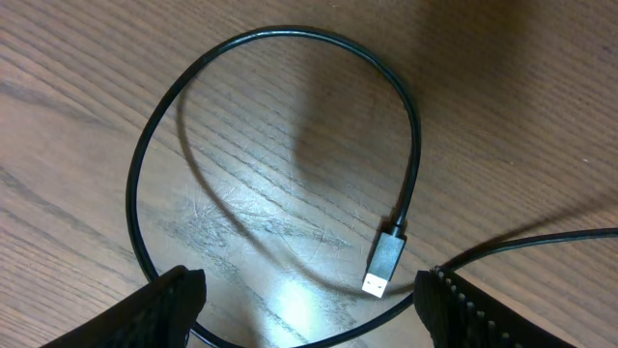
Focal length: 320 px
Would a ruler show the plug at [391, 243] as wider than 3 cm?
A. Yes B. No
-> B.
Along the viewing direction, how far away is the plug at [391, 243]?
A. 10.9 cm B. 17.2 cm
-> B.
